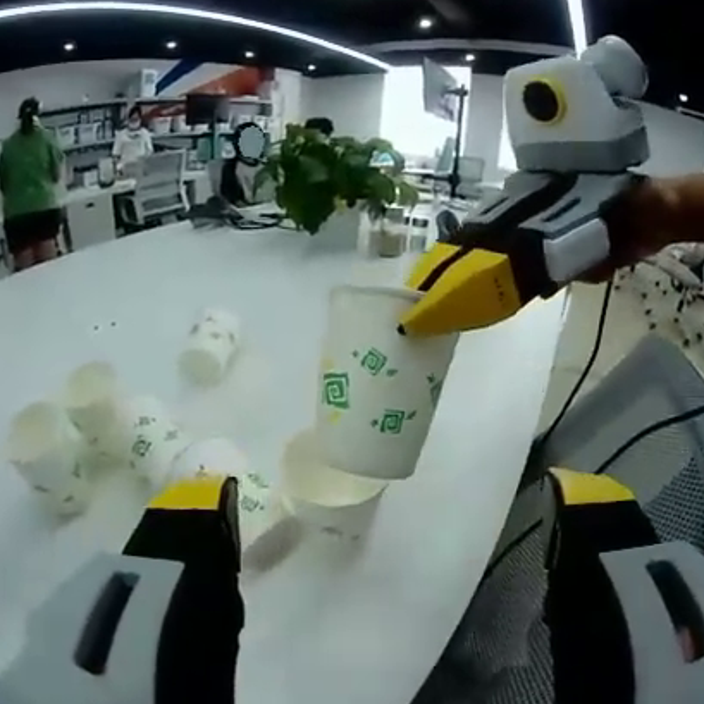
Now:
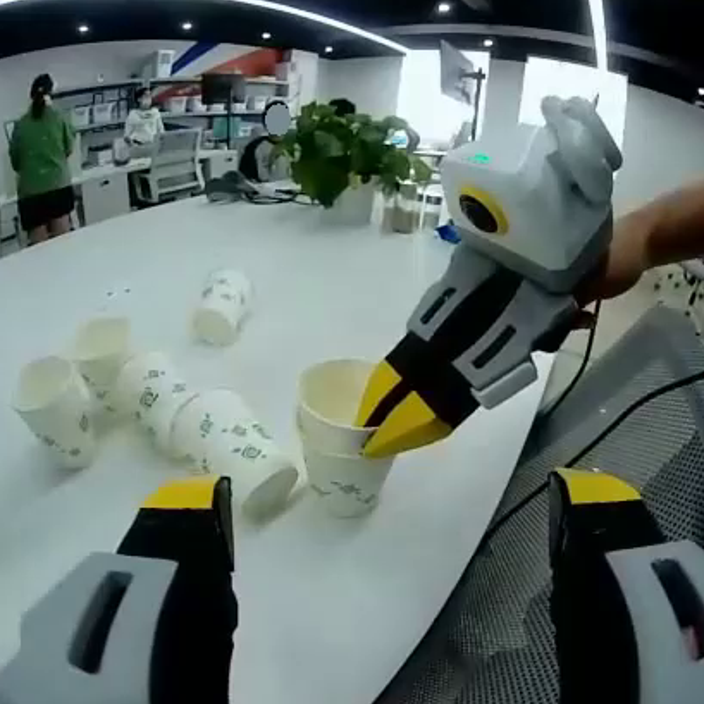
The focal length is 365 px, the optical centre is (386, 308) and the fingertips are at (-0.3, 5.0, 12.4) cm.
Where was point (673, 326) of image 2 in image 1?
[668, 355]
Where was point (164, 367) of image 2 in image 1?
[155, 413]
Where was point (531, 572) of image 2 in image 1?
[532, 598]
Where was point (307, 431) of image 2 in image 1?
[300, 477]
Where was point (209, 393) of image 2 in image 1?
[202, 442]
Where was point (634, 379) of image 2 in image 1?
[627, 412]
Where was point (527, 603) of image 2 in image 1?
[532, 629]
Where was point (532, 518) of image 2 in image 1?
[533, 551]
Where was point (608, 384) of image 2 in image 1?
[601, 418]
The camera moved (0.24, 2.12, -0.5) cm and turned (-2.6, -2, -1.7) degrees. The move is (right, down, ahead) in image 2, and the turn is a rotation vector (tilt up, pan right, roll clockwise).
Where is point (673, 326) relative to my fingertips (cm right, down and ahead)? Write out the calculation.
In image 1: (668, 355)
Lens distortion: too large to triangulate
Estimated depth ≈ 23.4 cm
Right of the camera ≈ 23.9 cm
Down from the camera ≈ 1.5 cm
From the fingertips = (right, down, depth) - fingertips = (23.9, 1.5, 23.4) - (-0.3, 5.0, 12.4) = (24.2, -3.5, 11.0) cm
Would closing now pinch that exact spot? no
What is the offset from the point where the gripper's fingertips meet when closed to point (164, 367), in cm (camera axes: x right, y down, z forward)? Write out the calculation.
In image 1: (155, 413)
Lens distortion: too large to triangulate
Estimated depth ≈ 26.7 cm
Right of the camera ≈ -19.0 cm
Down from the camera ≈ 5.1 cm
From the fingertips = (right, down, depth) - fingertips = (-19.0, 5.1, 26.7) - (-0.3, 5.0, 12.4) = (-18.7, 0.1, 14.3) cm
Would closing now pinch that exact spot? no
